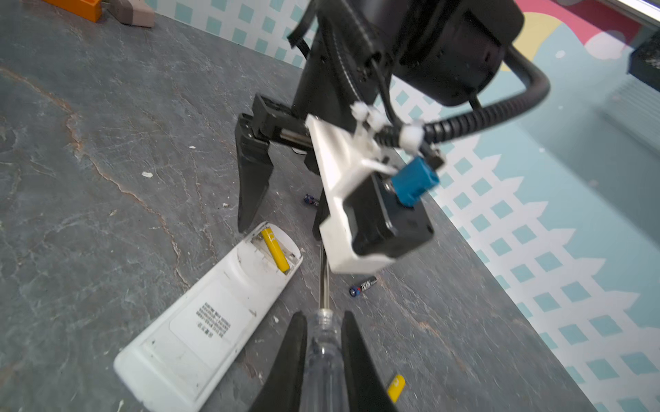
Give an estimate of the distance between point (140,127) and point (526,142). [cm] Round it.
Approx. 65 centimeters.
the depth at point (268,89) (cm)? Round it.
Approx. 45 centimeters.
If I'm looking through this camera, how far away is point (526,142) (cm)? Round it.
Approx. 47 centimeters.
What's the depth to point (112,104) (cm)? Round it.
Approx. 24 centimeters.
